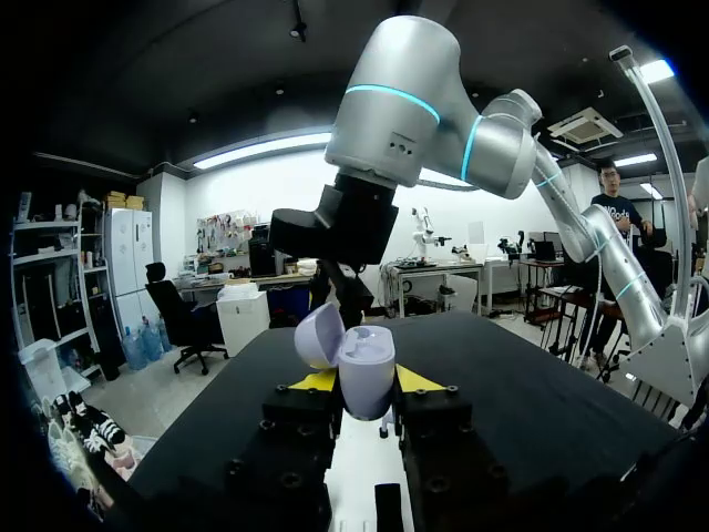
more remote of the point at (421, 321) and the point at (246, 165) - the point at (246, 165)
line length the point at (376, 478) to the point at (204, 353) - 9.0 ft
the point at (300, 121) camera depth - 8.3 ft
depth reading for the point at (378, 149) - 0.5 ft
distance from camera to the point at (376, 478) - 0.6 ft
